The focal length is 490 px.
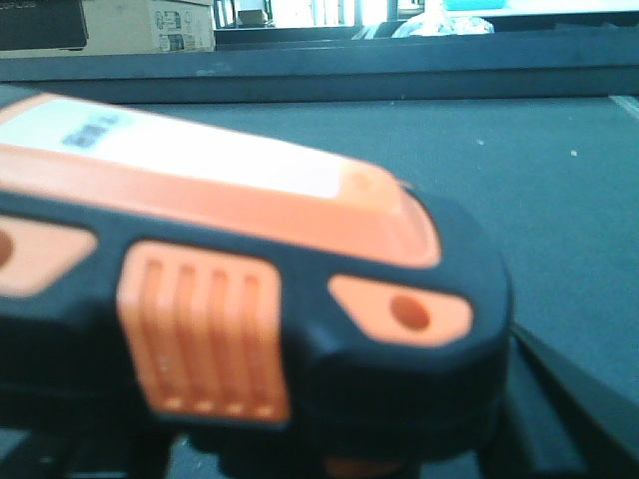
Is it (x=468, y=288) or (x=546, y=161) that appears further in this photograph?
(x=546, y=161)

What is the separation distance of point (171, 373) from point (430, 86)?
713 millimetres

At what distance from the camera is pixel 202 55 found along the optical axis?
2.493ft

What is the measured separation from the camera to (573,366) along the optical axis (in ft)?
0.282

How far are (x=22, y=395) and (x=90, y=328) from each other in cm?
1.4

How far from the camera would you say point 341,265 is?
69 millimetres

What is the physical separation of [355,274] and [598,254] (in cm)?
35.3

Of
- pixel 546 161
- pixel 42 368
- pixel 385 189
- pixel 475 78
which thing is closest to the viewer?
pixel 42 368

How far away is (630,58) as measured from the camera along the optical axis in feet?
2.153

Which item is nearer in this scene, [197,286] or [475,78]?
[197,286]

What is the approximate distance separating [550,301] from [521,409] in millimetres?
267

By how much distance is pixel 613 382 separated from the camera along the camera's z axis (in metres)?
0.262

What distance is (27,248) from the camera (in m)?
0.063

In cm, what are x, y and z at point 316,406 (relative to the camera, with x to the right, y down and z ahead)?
(0.0, 2.4, 6.4)

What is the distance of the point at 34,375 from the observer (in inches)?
2.45

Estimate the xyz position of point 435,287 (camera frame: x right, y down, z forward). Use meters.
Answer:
(0.016, 0.009, 0.069)

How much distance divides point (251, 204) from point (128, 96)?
2.720 feet

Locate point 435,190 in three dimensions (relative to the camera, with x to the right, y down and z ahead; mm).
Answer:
(111, -33, 468)

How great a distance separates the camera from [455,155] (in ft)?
1.768

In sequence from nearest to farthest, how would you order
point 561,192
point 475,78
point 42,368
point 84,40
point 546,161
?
point 42,368 → point 561,192 → point 546,161 → point 475,78 → point 84,40

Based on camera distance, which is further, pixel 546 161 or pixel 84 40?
pixel 84 40

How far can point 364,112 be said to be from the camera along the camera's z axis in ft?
2.283
